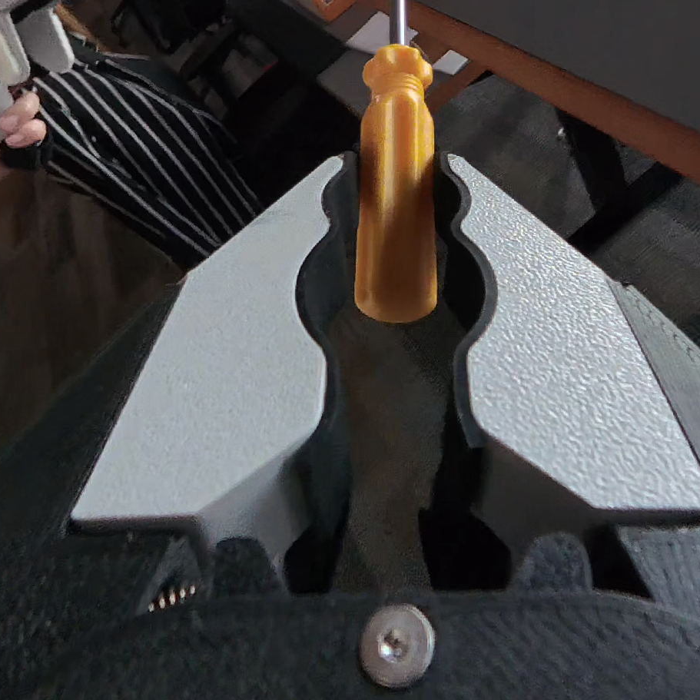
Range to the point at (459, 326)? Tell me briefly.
Roughly 1543 mm.
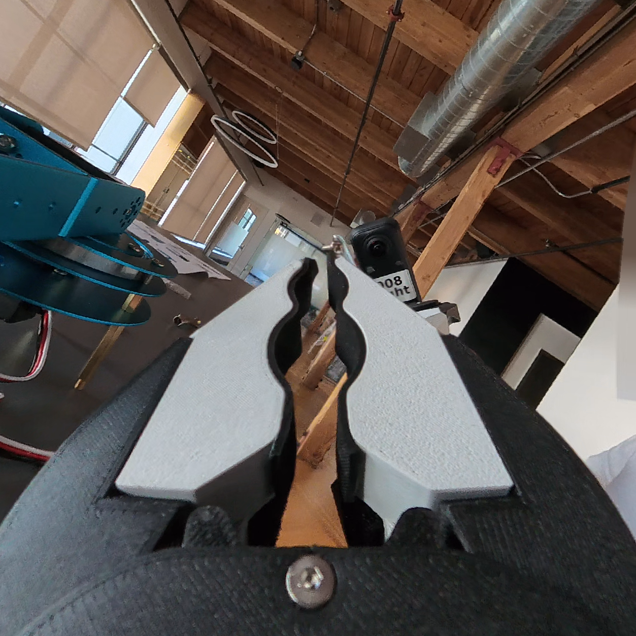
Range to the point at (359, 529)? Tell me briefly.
Roughly 197 mm.
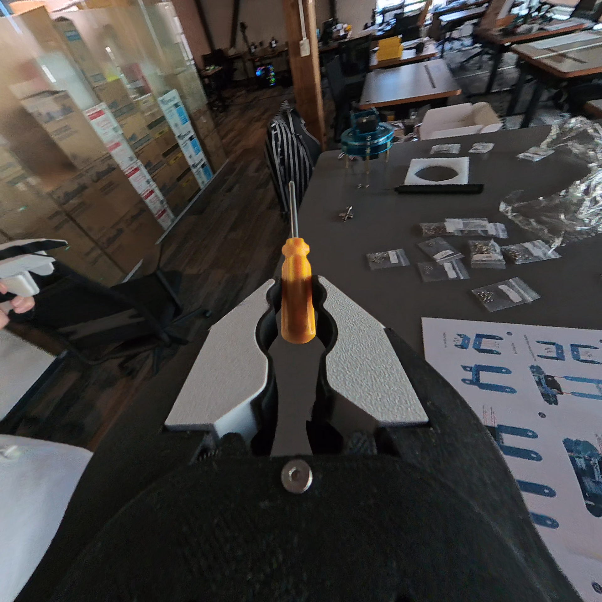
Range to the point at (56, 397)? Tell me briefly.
Roughly 1694 mm.
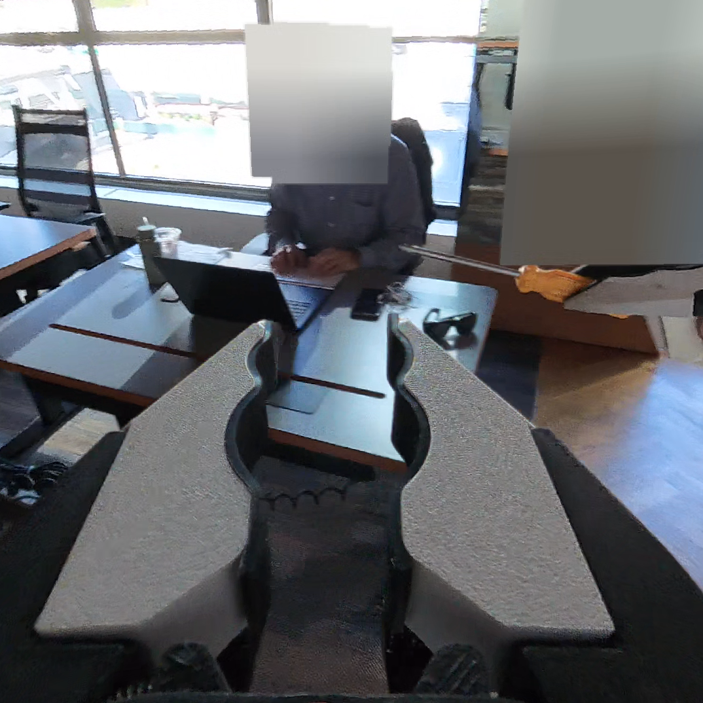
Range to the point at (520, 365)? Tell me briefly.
Roughly 2337 mm.
